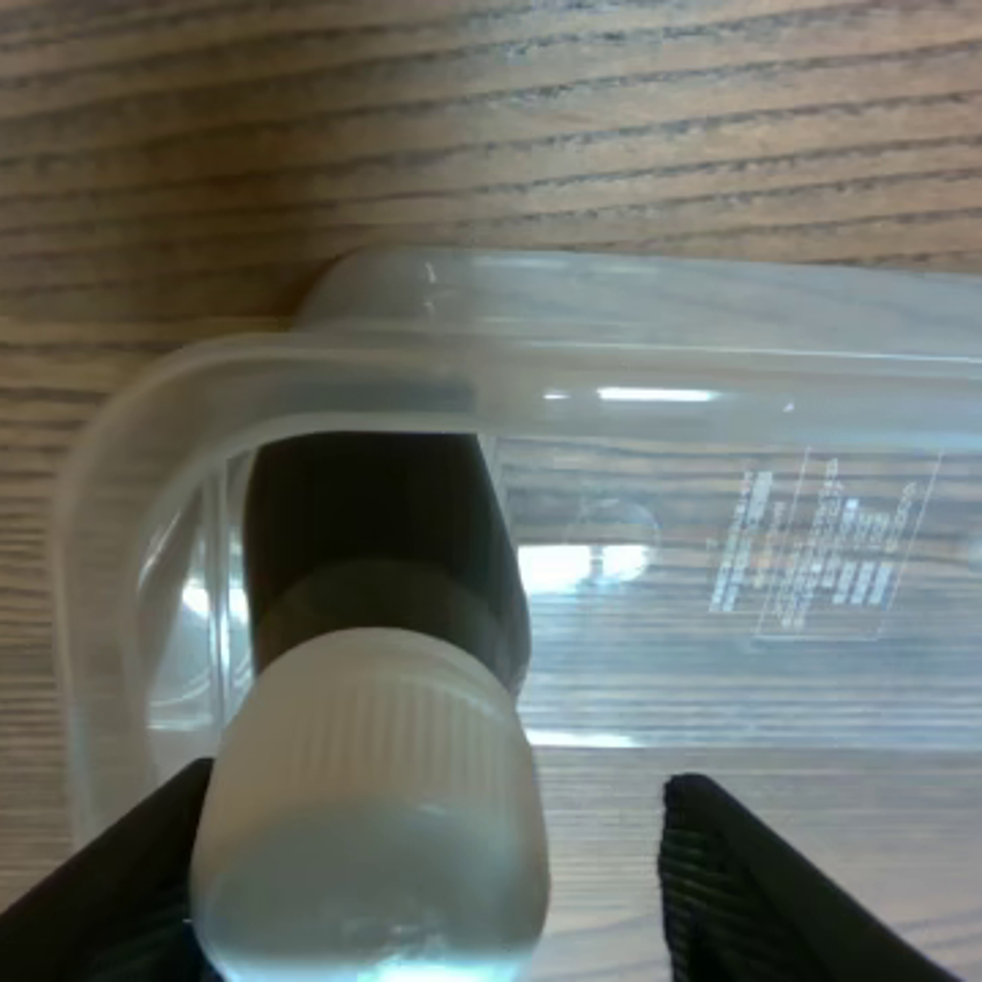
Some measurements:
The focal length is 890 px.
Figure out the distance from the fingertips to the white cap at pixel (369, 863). 2.7 centimeters.
